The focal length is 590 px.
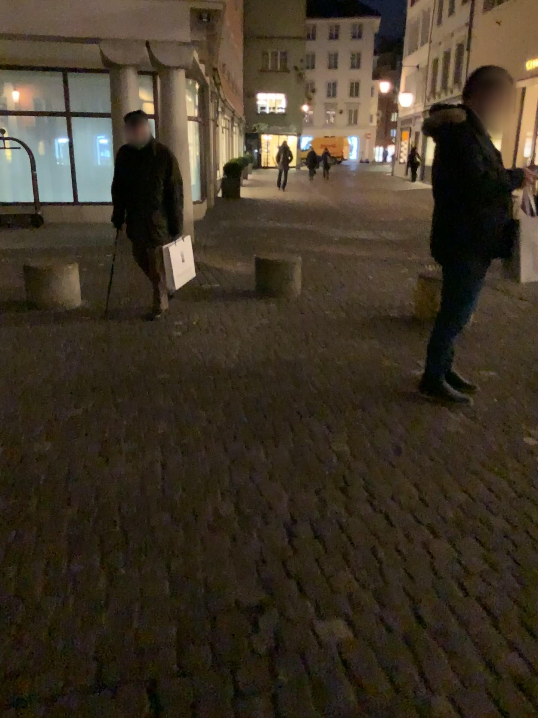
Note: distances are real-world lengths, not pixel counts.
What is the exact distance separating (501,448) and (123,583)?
73.0 inches

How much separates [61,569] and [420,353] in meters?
3.04

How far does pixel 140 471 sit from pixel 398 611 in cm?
128

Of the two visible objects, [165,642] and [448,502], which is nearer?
[165,642]

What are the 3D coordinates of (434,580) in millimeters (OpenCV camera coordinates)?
(544, 749, 1930)

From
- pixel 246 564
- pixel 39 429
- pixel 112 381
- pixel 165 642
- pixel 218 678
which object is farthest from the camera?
pixel 112 381

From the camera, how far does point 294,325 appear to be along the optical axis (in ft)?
16.3

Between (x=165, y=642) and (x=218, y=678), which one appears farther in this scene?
(x=165, y=642)

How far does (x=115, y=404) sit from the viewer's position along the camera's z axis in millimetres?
3342

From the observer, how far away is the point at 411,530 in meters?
2.20

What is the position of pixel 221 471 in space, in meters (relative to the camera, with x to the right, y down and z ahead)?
(-0.21, 0.53, 2.61)

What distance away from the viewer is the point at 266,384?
364 centimetres

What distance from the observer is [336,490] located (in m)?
2.46

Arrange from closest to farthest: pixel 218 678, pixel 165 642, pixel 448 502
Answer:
pixel 218 678 < pixel 165 642 < pixel 448 502

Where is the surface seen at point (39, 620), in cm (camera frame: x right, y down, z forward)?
(-68, 79, 175)

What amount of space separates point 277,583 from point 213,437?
1120mm

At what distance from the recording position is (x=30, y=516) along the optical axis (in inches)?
89.0

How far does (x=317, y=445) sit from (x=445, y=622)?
119 centimetres

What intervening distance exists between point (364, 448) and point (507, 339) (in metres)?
2.26

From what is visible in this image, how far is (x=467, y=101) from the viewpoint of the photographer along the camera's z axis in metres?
3.09

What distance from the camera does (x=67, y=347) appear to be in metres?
4.38

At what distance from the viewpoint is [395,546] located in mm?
2104

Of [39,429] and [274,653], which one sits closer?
[274,653]
